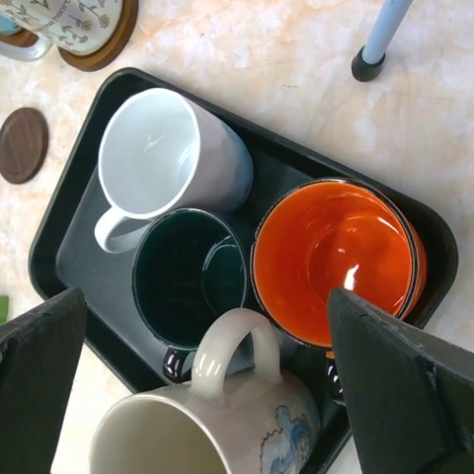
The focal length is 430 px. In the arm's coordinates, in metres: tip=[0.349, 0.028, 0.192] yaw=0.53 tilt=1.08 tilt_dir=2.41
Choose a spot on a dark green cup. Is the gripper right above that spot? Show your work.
Dark green cup: pixel (192, 283)
Spot straight below the gripper: (335, 298)
Error right in the picture ~ -0.106 m
Error up in the picture ~ 0.010 m
Picture right, in the arm's axes = (cos(yaw), sin(yaw)) = (cos(0.53), sin(0.53)) = (0.863, 0.506)
Picture up, in the arm's axes = (-sin(yaw), cos(yaw)) = (-0.506, 0.863)
Move = error right * picture right + error up * picture up = -0.106 * (0.863, 0.506) + 0.010 * (-0.506, 0.863) = (-0.097, -0.045) m
New position = tip + move = (0.349, 0.028) + (-0.097, -0.045) = (0.252, -0.017) m
Distance to move = sqrt((-0.097)**2 + (-0.045)**2) = 0.107 m
Lined up (within 0.02 m)? 0.107 >= 0.02, so no
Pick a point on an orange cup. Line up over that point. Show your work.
Orange cup: pixel (338, 241)
Spot straight below the gripper: (335, 298)
Error right in the picture ~ 0.005 m
Error up in the picture ~ 0.039 m
Picture right, in the arm's axes = (cos(yaw), sin(yaw)) = (cos(0.53), sin(0.53)) = (0.863, 0.506)
Picture up, in the arm's axes = (-sin(yaw), cos(yaw)) = (-0.506, 0.863)
Move = error right * picture right + error up * picture up = 0.005 * (0.863, 0.506) + 0.039 * (-0.506, 0.863) = (-0.015, 0.036) m
New position = tip + move = (0.349, 0.028) + (-0.015, 0.036) = (0.334, 0.064) m
Distance to move = sqrt((-0.015)**2 + 0.036**2) = 0.039 m
Lined up to begin with (within 0.02 m)? 0.039 >= 0.02, so no
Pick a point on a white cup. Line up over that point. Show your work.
White cup: pixel (175, 162)
Spot straight below the gripper: (335, 298)
Error right in the picture ~ -0.119 m
Error up in the picture ~ 0.108 m
Picture right, in the arm's axes = (cos(yaw), sin(yaw)) = (cos(0.53), sin(0.53)) = (0.863, 0.506)
Picture up, in the arm's axes = (-sin(yaw), cos(yaw)) = (-0.506, 0.863)
Move = error right * picture right + error up * picture up = -0.119 * (0.863, 0.506) + 0.108 * (-0.506, 0.863) = (-0.157, 0.033) m
New position = tip + move = (0.349, 0.028) + (-0.157, 0.033) = (0.192, 0.061) m
Distance to move = sqrt((-0.157)**2 + 0.033**2) = 0.160 m
Lined up to begin with (within 0.02 m)? 0.160 >= 0.02, so no
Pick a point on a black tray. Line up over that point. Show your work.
Black tray: pixel (70, 264)
Spot straight below the gripper: (335, 298)
Error right in the picture ~ -0.273 m
Error up in the picture ~ 0.032 m
Picture right, in the arm's axes = (cos(yaw), sin(yaw)) = (cos(0.53), sin(0.53)) = (0.863, 0.506)
Picture up, in the arm's axes = (-sin(yaw), cos(yaw)) = (-0.506, 0.863)
Move = error right * picture right + error up * picture up = -0.273 * (0.863, 0.506) + 0.032 * (-0.506, 0.863) = (-0.252, -0.111) m
New position = tip + move = (0.349, 0.028) + (-0.252, -0.111) = (0.097, -0.083) m
Distance to move = sqrt((-0.252)**2 + (-0.111)**2) = 0.275 m
Lined up to begin with (within 0.02 m)? 0.275 >= 0.02, so no
